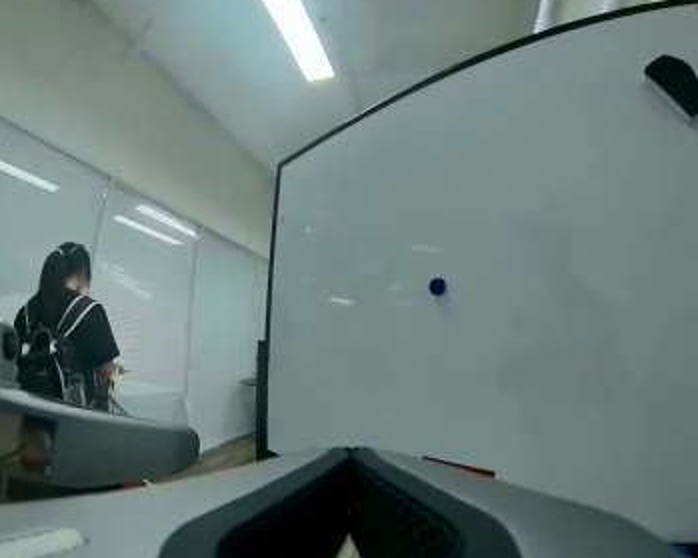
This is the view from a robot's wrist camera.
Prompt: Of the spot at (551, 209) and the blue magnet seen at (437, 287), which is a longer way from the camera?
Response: the blue magnet seen at (437, 287)

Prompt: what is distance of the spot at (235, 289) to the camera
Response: 3.51 metres

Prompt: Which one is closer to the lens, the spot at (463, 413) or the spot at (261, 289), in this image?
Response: the spot at (463, 413)

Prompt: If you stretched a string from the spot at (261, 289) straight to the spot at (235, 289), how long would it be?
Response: 0.47 metres

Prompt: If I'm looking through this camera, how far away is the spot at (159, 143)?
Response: 2.44 metres

